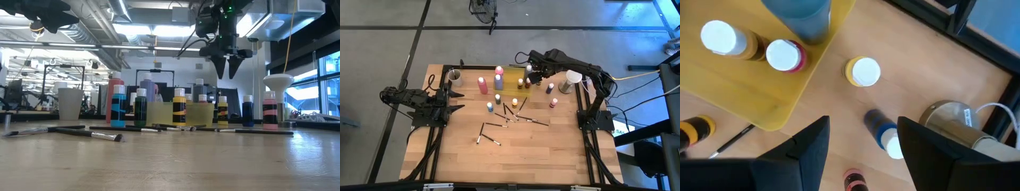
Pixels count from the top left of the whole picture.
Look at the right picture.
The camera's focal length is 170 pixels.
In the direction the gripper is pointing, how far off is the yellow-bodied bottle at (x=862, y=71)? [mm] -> 63 mm
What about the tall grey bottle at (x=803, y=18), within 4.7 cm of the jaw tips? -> No
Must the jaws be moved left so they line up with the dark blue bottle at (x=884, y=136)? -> No
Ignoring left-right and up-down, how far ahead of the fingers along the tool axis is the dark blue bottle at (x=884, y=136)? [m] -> 0.067 m
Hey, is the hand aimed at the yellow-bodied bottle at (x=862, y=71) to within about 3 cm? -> Yes
